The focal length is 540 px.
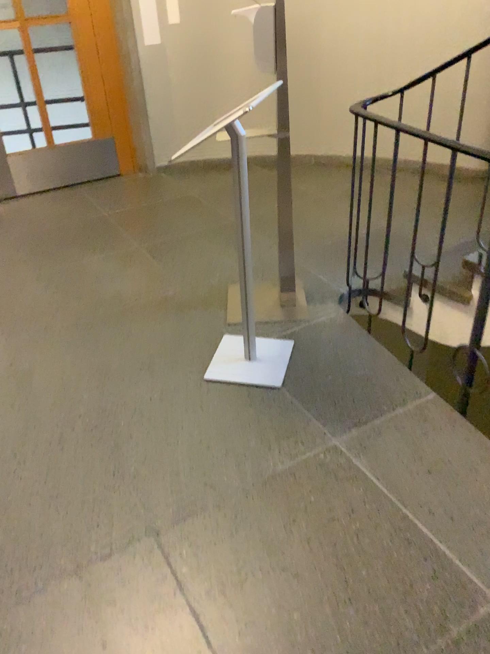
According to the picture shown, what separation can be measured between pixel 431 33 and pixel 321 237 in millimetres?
1734

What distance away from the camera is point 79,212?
406 centimetres

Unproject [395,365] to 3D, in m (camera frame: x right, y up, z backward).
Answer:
(0.63, -0.19, -2.27)

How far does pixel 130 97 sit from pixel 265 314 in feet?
8.64

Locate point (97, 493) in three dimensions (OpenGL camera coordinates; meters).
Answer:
(-0.48, -0.57, -1.78)

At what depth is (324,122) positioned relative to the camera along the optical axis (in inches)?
176

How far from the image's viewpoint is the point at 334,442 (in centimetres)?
191

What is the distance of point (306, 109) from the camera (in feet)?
14.7

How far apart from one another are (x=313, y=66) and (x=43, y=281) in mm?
2683

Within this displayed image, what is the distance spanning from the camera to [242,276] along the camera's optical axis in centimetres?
205

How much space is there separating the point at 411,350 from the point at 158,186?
2887 millimetres

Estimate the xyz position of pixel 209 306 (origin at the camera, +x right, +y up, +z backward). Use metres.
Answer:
(-0.18, 0.07, -2.76)

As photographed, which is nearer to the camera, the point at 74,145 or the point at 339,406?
the point at 339,406

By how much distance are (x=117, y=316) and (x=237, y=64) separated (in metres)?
2.58

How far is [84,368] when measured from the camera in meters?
2.37

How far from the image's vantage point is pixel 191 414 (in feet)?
6.84

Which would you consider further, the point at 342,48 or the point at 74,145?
the point at 74,145

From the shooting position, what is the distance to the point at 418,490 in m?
1.71

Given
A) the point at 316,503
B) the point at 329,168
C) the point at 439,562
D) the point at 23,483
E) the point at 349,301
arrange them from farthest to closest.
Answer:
the point at 329,168 > the point at 349,301 > the point at 23,483 > the point at 316,503 > the point at 439,562

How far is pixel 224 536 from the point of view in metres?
1.61

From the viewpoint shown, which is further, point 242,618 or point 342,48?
point 342,48

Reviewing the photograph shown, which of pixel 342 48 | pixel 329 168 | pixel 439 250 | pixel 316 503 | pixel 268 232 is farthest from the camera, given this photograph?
pixel 329 168

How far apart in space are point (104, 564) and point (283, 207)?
5.19ft
